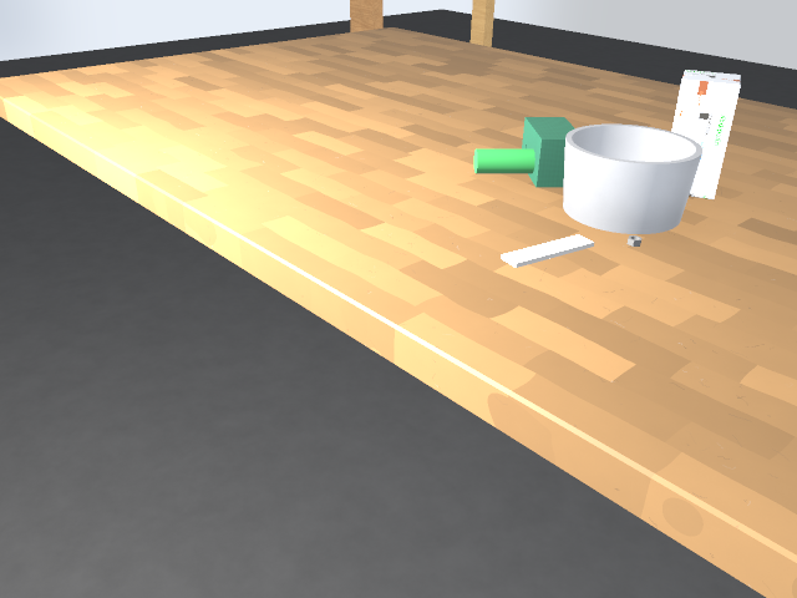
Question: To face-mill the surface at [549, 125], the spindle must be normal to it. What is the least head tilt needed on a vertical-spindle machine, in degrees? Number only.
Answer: 0

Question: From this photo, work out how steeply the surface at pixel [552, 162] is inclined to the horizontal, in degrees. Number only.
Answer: 90

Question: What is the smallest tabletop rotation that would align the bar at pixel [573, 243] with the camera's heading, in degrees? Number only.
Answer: 58

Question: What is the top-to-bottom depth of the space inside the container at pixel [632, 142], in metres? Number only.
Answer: 0.057

